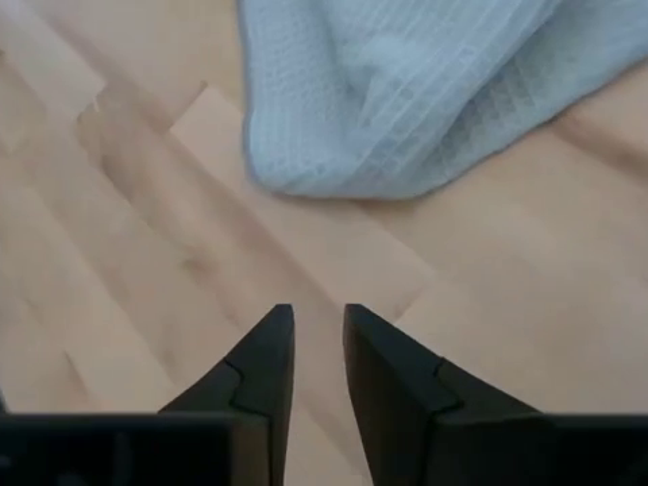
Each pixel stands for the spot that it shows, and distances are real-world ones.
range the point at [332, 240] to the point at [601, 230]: 12 centimetres
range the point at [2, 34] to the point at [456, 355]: 45 centimetres
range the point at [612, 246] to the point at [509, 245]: 4 centimetres
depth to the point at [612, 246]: 19 centimetres
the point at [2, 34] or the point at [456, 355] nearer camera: the point at [456, 355]
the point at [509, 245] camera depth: 21 centimetres
